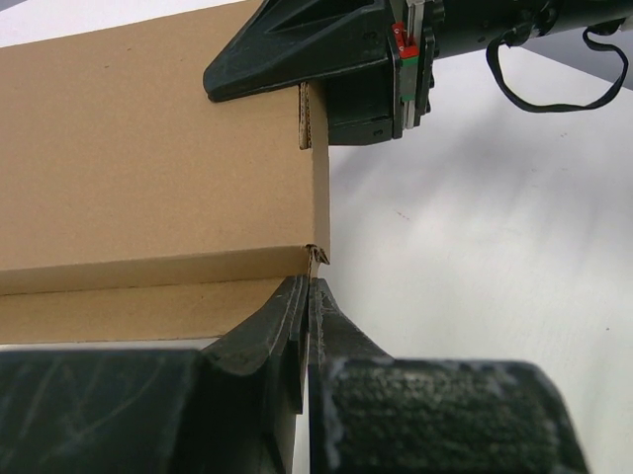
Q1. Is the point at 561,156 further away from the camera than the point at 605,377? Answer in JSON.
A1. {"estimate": true}

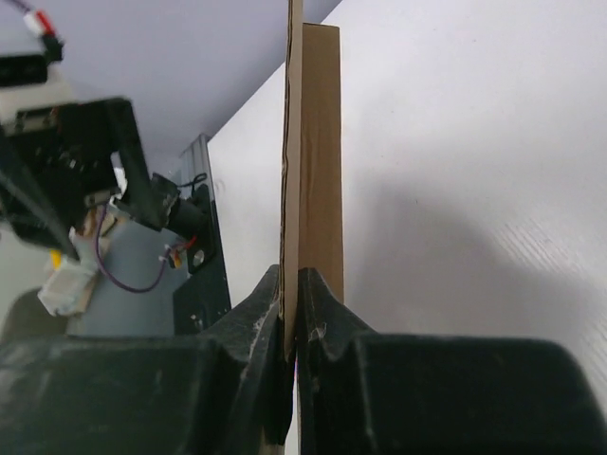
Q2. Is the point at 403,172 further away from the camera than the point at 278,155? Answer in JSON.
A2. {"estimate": false}

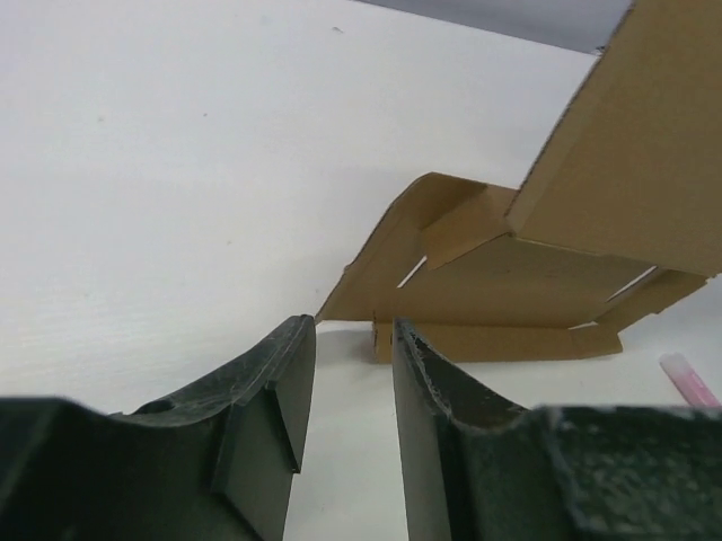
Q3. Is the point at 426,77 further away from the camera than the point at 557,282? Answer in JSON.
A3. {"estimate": true}

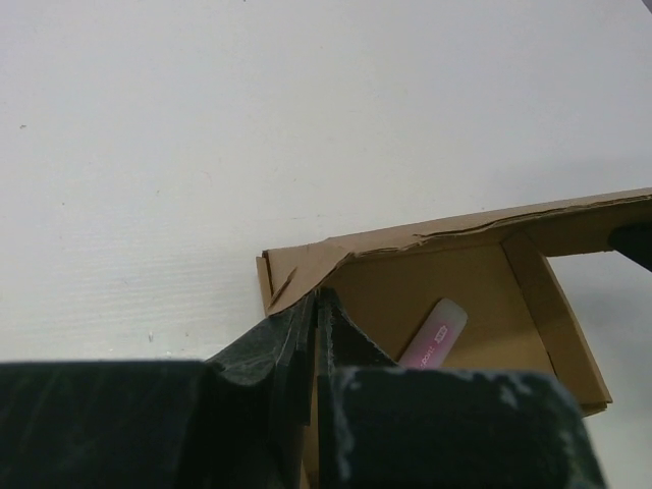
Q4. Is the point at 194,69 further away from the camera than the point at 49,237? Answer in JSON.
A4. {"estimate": true}

